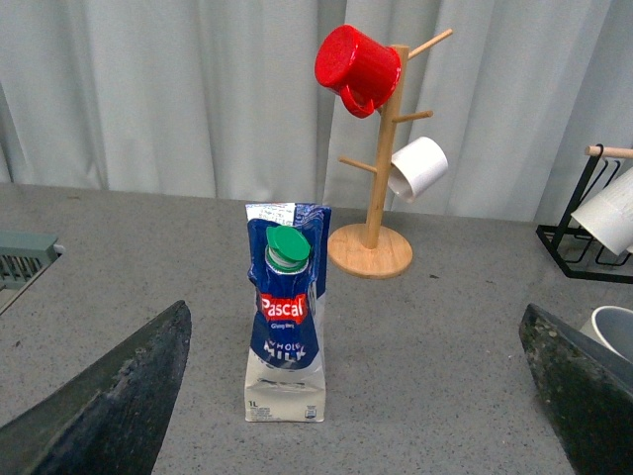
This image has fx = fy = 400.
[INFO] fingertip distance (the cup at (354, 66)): 358 mm
